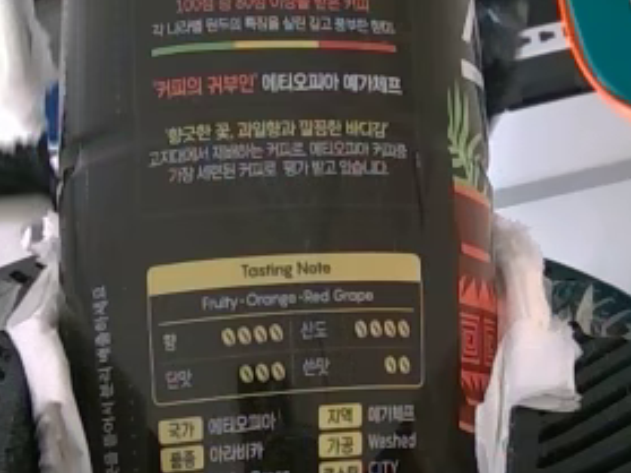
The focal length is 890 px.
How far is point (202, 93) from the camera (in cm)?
9.9
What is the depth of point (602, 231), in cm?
247.6
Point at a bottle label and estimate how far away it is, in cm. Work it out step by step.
Pixel: (279, 186)
Edge pixels: (61, 181), (484, 173)
Span in pixels = √((484 - 61)² + (181 - 173)²) = 423 px
Physical span ≈ 5.0 cm
Distance from the camera = focal length × physical span / span in pixels = 890 × 5.0 / 423 = 10.5 cm
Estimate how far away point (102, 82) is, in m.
0.10
